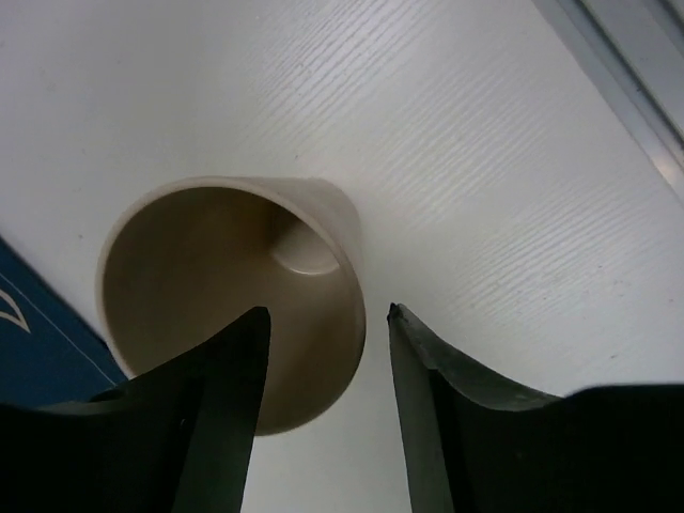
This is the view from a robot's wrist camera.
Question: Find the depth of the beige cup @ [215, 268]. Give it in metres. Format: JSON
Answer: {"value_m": 0.188}

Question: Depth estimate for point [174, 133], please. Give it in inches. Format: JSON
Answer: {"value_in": 9.7}

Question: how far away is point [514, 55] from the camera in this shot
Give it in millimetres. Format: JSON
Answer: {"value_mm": 216}

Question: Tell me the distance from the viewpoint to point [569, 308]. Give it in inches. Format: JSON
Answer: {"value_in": 9.9}

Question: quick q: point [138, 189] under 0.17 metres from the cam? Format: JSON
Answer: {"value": false}

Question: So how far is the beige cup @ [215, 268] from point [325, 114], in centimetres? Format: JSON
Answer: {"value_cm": 10.7}

